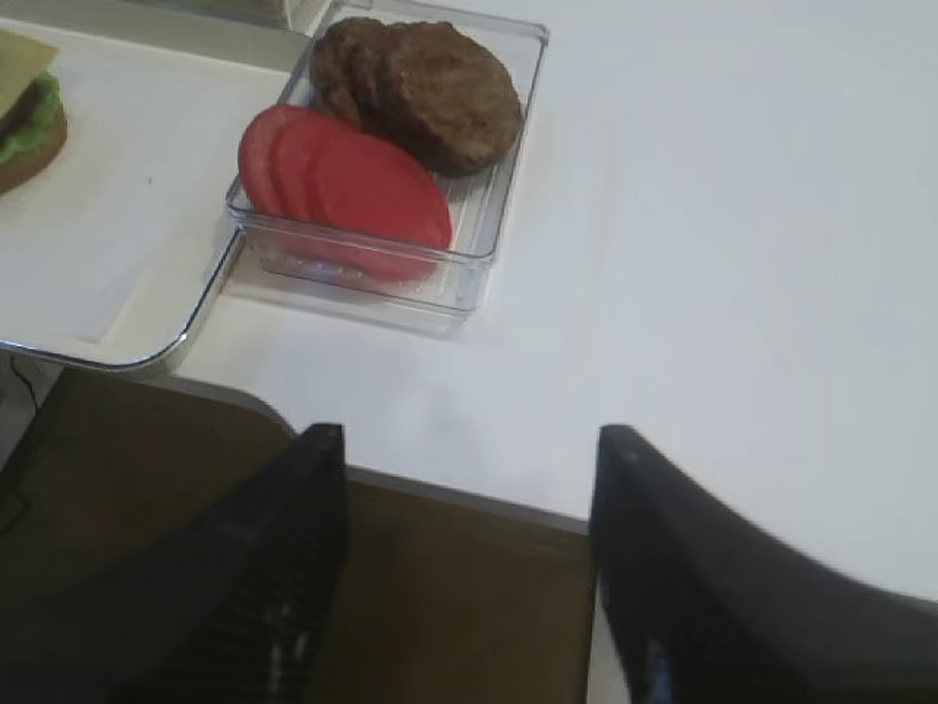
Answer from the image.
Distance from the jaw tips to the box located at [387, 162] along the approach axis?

About 288 millimeters along the axis.

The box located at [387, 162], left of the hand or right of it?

I'm going with left.

